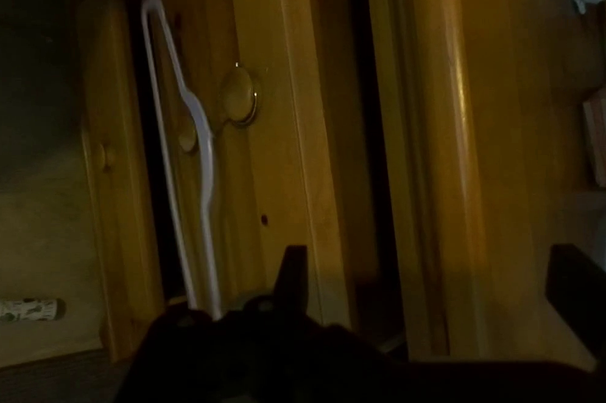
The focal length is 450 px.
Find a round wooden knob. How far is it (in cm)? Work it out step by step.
Position in the image: (238, 88)
Edges: (238, 64), (238, 125)
Span in pixels = 125 - 64 = 61 px
Real span: about 5.1 cm
Distance = focal length * real span / span in pixels = 450 * 5.1 / 61 = 37.6 cm
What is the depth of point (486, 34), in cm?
31.5
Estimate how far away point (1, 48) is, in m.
0.83
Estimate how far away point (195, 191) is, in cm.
59.8
